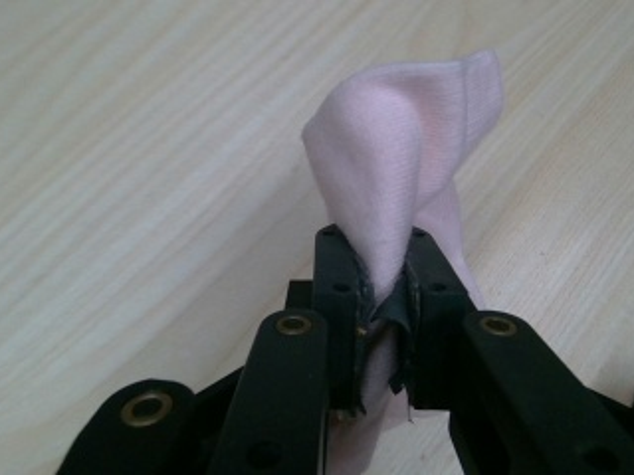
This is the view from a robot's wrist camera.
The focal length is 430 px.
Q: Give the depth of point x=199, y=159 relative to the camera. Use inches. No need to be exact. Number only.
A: 7
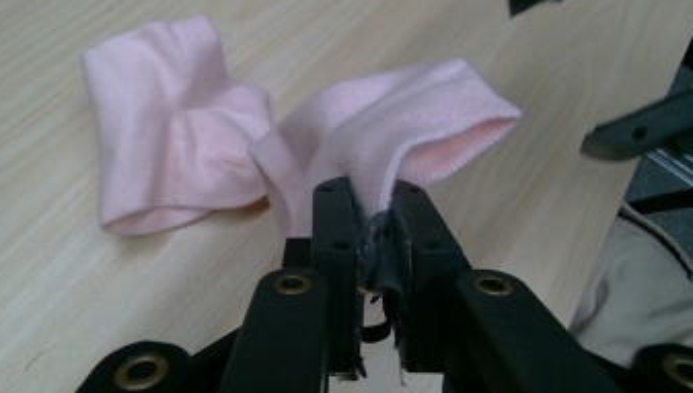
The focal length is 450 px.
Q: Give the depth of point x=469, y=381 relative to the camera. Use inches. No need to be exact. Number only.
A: 3
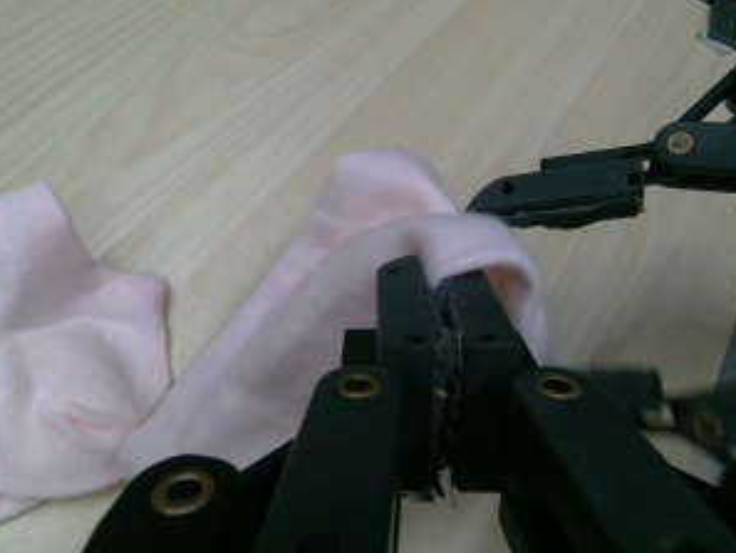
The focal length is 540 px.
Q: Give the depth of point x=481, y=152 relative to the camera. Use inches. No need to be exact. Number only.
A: 10
